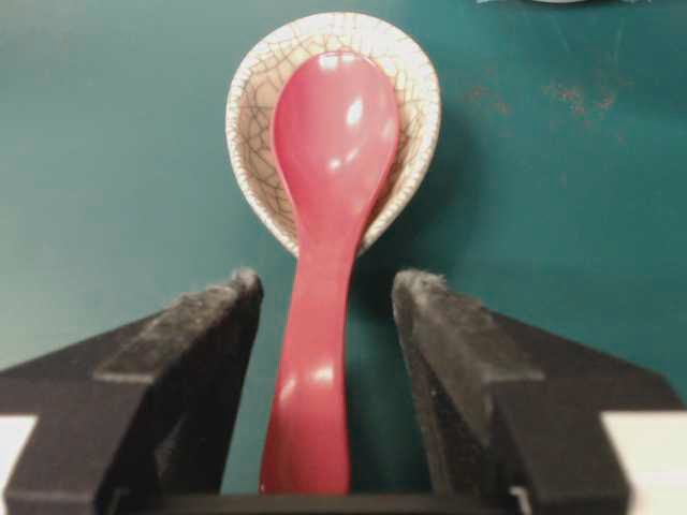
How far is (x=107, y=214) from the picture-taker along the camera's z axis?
0.713 ft

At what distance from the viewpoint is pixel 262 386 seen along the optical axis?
0.624 feet

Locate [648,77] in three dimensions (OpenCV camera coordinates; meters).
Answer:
(0.107, -0.066, 0.241)

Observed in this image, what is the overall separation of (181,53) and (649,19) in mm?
172

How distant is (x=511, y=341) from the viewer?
10.4 cm

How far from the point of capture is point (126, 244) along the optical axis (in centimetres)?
21.2

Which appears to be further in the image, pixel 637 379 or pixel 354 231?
pixel 354 231

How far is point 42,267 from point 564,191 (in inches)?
6.35

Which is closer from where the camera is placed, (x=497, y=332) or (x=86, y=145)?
(x=497, y=332)

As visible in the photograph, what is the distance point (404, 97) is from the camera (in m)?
0.211

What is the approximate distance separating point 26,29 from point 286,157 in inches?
5.18

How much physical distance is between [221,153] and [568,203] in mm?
112

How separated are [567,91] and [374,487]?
14.9cm

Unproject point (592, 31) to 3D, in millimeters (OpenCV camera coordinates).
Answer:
(92, -86, 254)

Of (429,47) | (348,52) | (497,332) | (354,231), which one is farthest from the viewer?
(429,47)

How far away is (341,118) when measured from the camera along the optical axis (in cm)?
21.2

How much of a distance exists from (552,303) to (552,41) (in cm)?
10.7

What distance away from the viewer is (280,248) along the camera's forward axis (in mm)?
211

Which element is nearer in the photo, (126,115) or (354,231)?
(354,231)

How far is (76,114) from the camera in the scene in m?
0.239

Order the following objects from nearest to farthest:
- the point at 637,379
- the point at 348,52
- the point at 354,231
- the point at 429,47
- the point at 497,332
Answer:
1. the point at 637,379
2. the point at 497,332
3. the point at 354,231
4. the point at 348,52
5. the point at 429,47

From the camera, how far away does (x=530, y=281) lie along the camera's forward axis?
0.670ft

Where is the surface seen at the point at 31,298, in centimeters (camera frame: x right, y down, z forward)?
(-9.0, 0.9, 20.3)
